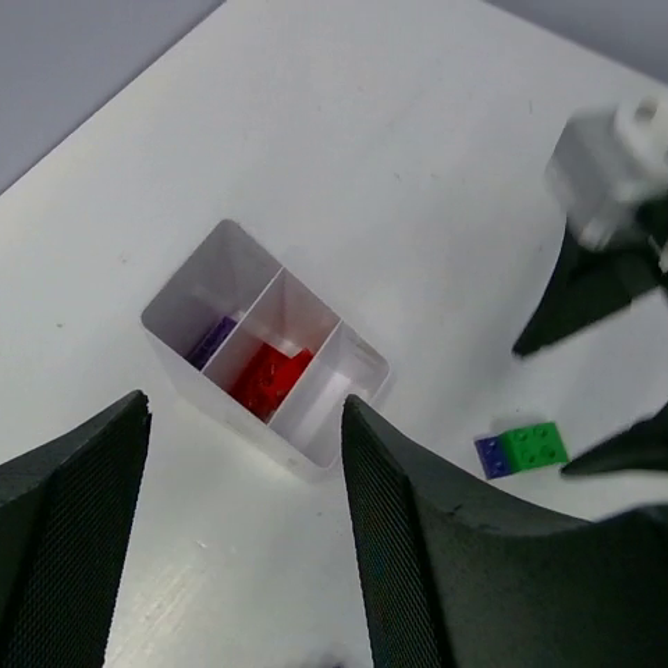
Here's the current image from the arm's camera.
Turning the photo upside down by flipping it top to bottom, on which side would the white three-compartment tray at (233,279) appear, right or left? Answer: left
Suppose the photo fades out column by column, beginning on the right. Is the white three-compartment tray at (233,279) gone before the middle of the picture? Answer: no
